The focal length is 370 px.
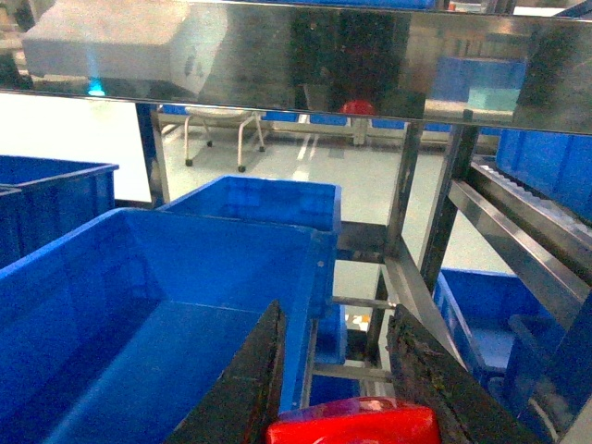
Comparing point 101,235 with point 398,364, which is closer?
point 398,364

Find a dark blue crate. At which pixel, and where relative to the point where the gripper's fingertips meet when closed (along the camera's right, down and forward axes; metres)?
(140, 315), offset (-0.270, 0.114, 0.491)

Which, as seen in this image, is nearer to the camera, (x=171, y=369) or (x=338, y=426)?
(x=338, y=426)

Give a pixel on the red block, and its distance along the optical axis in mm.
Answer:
(353,425), 68 mm

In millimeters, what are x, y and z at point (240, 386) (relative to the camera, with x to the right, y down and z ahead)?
(-12, 29, 69)

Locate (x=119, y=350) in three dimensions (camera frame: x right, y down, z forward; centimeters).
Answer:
(-25.8, 16.8, 52.0)

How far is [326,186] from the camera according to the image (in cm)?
100.7

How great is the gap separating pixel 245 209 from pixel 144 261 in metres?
0.436

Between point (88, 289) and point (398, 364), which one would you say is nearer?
point (398, 364)

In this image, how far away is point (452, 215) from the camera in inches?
36.72

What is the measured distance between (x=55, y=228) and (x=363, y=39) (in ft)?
2.962

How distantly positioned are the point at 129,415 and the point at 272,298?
10.10 inches

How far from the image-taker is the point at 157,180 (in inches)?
40.35

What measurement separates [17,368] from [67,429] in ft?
0.287

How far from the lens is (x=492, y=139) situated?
3.644 ft

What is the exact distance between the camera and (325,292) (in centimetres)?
60.6

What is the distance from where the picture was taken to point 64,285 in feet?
1.528

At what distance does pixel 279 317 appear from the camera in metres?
0.091

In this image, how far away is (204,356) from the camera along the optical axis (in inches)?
20.66

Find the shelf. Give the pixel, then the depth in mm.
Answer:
(444, 240), 963 mm
